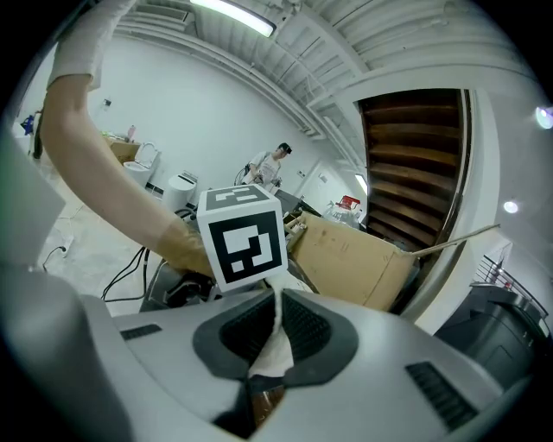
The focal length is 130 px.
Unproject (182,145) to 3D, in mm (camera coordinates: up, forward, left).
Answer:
(1352, 1739, 1648)

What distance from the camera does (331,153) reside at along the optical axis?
2.891 m

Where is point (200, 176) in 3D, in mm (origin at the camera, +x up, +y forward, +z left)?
(865, 2089, 1415)

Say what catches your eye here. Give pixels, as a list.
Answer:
- white fabric (270, 359)

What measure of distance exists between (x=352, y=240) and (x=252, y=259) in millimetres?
407

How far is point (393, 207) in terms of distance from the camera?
5.423ft

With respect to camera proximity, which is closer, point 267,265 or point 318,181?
point 267,265

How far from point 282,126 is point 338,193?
2.356 meters

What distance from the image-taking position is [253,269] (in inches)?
4.04

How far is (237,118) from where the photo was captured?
1.901 m

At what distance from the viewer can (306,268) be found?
21.96 inches

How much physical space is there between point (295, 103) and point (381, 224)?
8.748 feet

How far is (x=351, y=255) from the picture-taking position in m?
0.392

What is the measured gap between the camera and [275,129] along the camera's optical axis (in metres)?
2.227

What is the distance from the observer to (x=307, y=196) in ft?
10.429

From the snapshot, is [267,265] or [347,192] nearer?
[267,265]

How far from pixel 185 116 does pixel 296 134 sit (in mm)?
2144

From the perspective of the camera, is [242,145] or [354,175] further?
[354,175]
